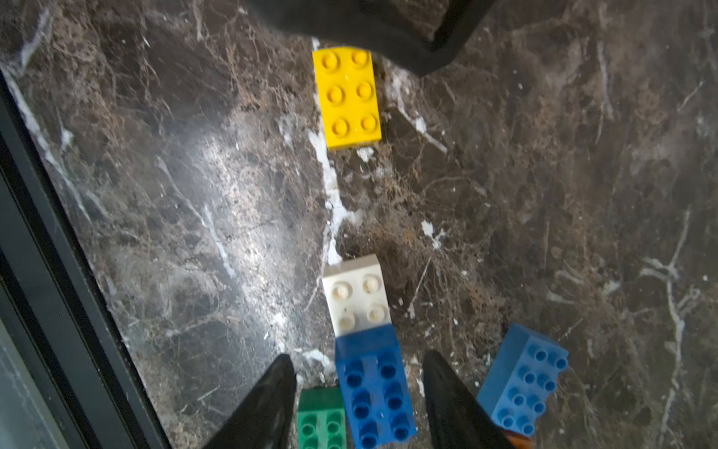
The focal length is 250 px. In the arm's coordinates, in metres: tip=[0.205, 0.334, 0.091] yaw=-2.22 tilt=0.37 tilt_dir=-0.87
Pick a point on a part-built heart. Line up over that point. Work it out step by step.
Part-built heart: pixel (358, 300)
Spot straight below the gripper: (353, 318)
Error right in the picture ≈ 0.003 m
Error up in the picture ≈ 0.010 m
Picture right, in the arm's axes = (cos(yaw), sin(yaw)) = (cos(-2.22), sin(-2.22)) = (-0.605, -0.797)
Picture up, in the arm's axes = (-sin(yaw), cos(yaw)) = (0.797, -0.605)
Move = error right × picture right + error up × picture up = 0.003 × (-0.605, -0.797) + 0.010 × (0.797, -0.605) = (0.006, -0.008) m
New position = tip + move = (0.205, 0.334) + (0.006, -0.008) = (0.211, 0.326) m
Length of the move = √(0.006² + (-0.008)²) = 0.010 m
Lined up before moving (within 0.02 m)? 0.010 < 0.02, so yes
